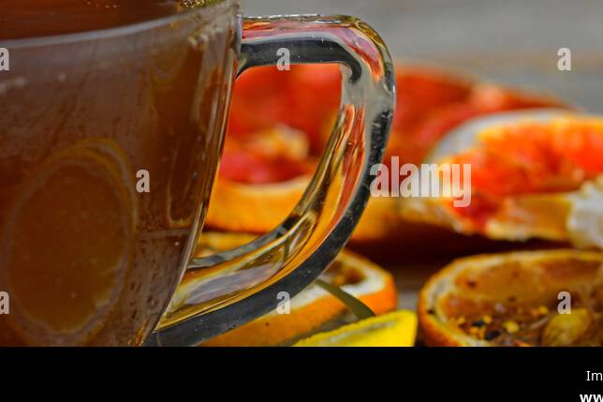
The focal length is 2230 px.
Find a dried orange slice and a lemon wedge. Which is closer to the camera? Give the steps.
Dried orange slice: pixel (302, 130), depth: about 36.4 cm
Lemon wedge: pixel (368, 332), depth: about 26.6 cm
Comparison: 26.6 < 36.4
Closer: lemon wedge
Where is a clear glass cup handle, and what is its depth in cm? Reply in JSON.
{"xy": [325, 194], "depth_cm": 26.2}
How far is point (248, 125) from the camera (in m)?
0.36
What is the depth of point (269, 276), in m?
0.26
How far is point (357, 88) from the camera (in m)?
0.26
